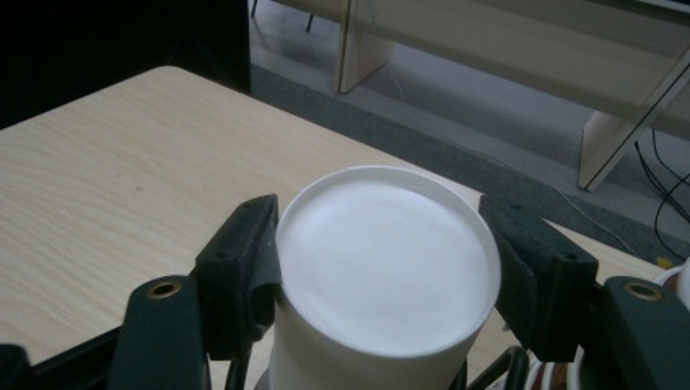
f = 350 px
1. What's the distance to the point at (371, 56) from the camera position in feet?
Approximately 6.1 ft
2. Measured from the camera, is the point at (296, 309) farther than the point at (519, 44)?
No
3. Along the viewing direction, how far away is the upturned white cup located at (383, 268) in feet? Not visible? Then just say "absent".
Approximately 0.3 ft
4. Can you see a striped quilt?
No
